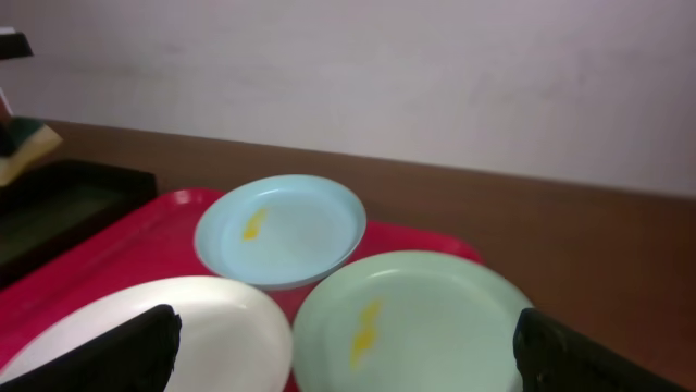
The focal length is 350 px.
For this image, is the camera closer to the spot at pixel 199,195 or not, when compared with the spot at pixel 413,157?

yes

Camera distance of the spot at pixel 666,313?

32.4 cm

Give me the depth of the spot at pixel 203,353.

27.5 cm

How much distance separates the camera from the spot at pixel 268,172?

58.6 cm

